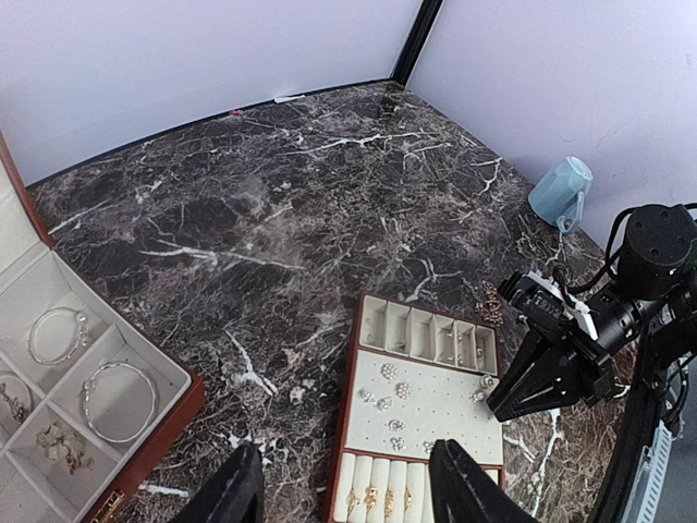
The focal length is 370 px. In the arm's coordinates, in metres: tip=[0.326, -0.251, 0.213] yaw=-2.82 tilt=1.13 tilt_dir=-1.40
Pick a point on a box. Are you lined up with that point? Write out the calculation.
Box: at (425, 373)
Going straight down, the gripper lands at: (270, 498)
Gap right in the image ≈ 0.127 m
Gap up in the image ≈ 0.109 m
Image right, in the arm's axes = (cos(yaw), sin(yaw)) = (cos(-2.82), sin(-2.82)) = (-0.949, -0.316)
Image up, in the arm's axes = (-sin(yaw), cos(yaw)) = (0.316, -0.949)
Move = gap right × image right + gap up × image up = 0.127 × (-0.949, -0.316) + 0.109 × (0.316, -0.949) = (-0.086, -0.144) m
New position = tip + move = (0.326, -0.251) + (-0.086, -0.144) = (0.240, -0.395) m
Length of the move = √((-0.086)² + (-0.144)²) = 0.168 m
Lined up (within 0.02 m)? 0.168 ≥ 0.02, so no
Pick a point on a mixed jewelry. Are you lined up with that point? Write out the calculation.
Mixed jewelry: at (81, 340)
Going straight down, the gripper lands at: (270, 498)
Gap right in the image ≈ -0.175 m
Gap up in the image ≈ 0.101 m
Image right, in the arm's axes = (cos(yaw), sin(yaw)) = (cos(-2.82), sin(-2.82)) = (-0.949, -0.316)
Image up, in the arm's axes = (-sin(yaw), cos(yaw)) = (0.316, -0.949)
Move = gap right × image right + gap up × image up = -0.175 × (-0.949, -0.316) + 0.101 × (0.316, -0.949) = (0.198, -0.041) m
New position = tip + move = (0.326, -0.251) + (0.198, -0.041) = (0.524, -0.292) m
Length of the move = √(0.198² + (-0.041)²) = 0.202 m
Lined up (within 0.02 m)? 0.202 ≥ 0.02, so no
